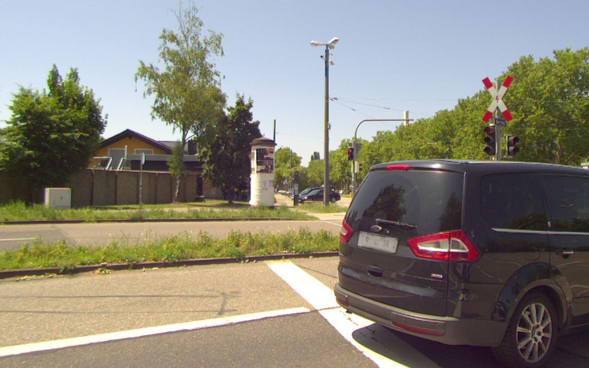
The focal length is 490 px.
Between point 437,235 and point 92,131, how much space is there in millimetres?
26598

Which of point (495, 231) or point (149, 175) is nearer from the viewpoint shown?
point (495, 231)

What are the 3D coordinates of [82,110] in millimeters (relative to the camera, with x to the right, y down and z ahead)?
(-11541, -3832, 26541)

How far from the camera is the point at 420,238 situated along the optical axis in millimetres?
3426

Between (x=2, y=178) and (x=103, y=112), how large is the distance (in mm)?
6346

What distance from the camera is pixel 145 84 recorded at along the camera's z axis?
105 ft

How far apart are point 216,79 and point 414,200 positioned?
3328 cm

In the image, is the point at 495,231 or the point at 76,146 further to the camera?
the point at 76,146

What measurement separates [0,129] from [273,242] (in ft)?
73.3

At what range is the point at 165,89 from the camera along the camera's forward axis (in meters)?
33.3

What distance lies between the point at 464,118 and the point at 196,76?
53.0 meters

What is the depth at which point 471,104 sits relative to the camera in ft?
219

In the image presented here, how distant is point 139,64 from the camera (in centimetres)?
3460

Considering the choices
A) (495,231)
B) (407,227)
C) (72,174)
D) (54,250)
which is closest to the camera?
(407,227)

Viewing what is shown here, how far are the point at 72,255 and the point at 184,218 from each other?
9032 mm

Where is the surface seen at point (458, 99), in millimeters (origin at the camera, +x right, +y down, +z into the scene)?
(25748, -12668, 77100)

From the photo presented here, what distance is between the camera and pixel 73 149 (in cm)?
2629

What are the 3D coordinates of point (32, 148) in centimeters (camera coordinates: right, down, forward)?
(-1321, -170, 2459)

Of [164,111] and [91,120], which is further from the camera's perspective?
[164,111]

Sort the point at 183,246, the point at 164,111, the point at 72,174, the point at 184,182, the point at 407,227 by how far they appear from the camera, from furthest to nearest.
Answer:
the point at 184,182 → the point at 164,111 → the point at 72,174 → the point at 183,246 → the point at 407,227

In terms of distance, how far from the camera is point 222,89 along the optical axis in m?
37.1

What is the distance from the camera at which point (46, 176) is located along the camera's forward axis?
26318 mm

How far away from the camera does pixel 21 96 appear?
24354mm
